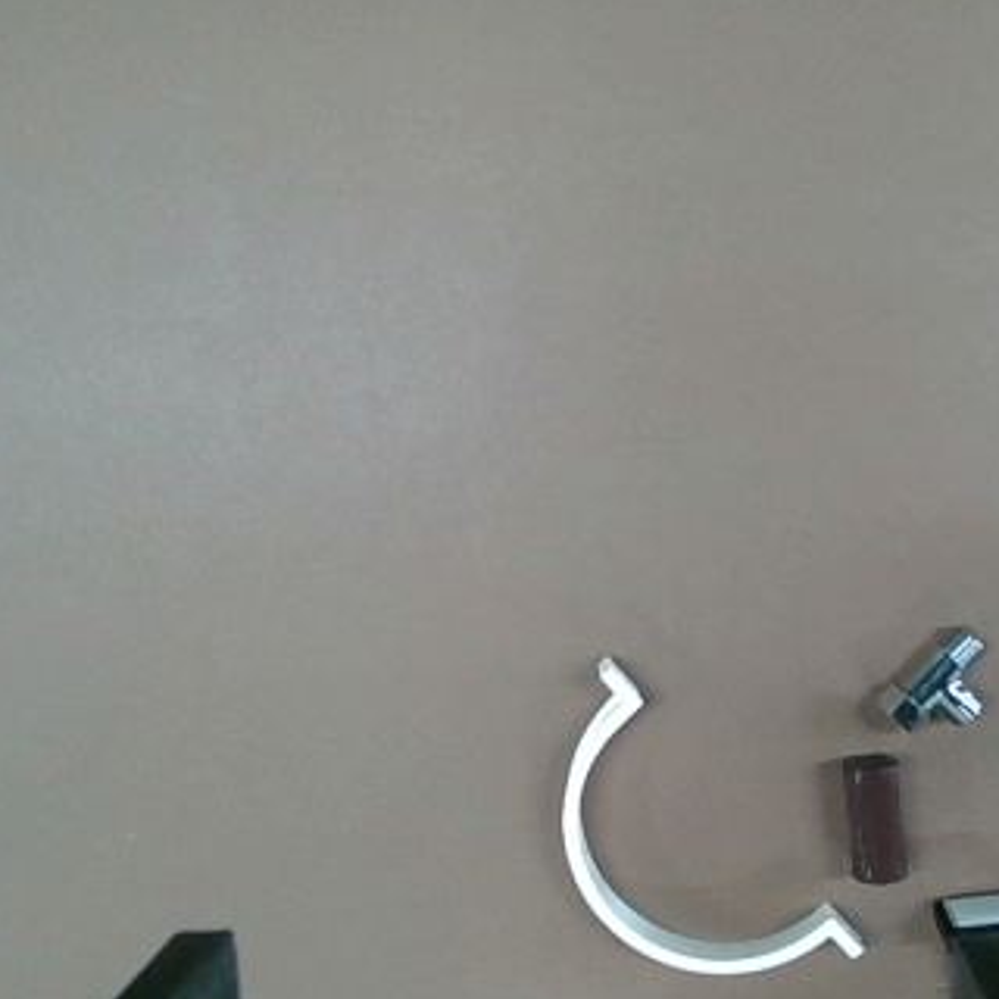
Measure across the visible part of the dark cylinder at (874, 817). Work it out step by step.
Physical size: about 6.4 cm
Endpoints: (869, 758), (881, 882)
Size in the image = sqrt((881 - 869)^2 + (882 - 758)^2) = 125 px
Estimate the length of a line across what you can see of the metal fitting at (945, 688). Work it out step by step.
Physical size: about 4.1 cm
Endpoints: (920, 660), (972, 719)
Size in the image = sqrt((972 - 920)^2 + (719 - 660)^2) = 79 px
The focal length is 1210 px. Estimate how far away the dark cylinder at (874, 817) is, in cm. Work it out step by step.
Distance from the camera = focal length * physical size / size in the image = 1210 * 6.4 / 125 = 62.0 cm
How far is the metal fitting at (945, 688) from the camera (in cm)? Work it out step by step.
Distance from the camera = focal length * physical size / size in the image = 1210 * 4.1 / 79 = 62.8 cm
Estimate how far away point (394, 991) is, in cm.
64.4
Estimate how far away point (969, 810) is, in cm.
63.8
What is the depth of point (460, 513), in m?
0.620
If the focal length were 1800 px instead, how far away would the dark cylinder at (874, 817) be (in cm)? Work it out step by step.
Distance from the camera = focal length * physical size / size in the image = 1800 * 6.4 / 125 = 92.2 cm
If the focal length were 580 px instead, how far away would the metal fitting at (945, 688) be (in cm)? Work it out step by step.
Distance from the camera = focal length * physical size / size in the image = 580 * 4.1 / 79 = 30.1 cm
